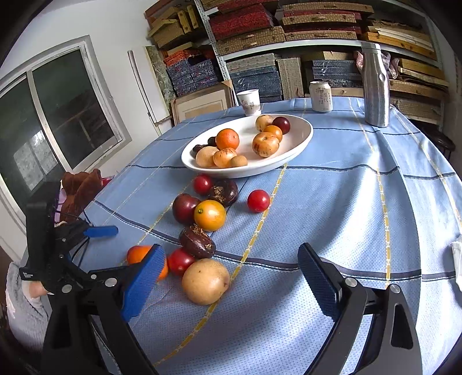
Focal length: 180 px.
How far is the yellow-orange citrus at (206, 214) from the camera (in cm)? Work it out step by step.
Physical span ~ 3.7 cm
Opposite edges: (193, 212), (225, 219)
Span in the image = sqrt((225 - 193)**2 + (219 - 212)**2) = 33 px
Depth = focal length * physical span / span in the image = 180 * 3.7 / 33 = 20.2 cm
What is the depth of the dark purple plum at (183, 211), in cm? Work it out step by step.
Physical span ~ 3.9 cm
Opposite edges: (180, 223), (189, 194)
Span in the image = sqrt((189 - 180)**2 + (223 - 194)**2) = 30 px
Depth = focal length * physical span / span in the image = 180 * 3.9 / 30 = 23.4 cm
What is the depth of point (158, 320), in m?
0.13
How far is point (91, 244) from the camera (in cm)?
26.6
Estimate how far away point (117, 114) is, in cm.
113.8
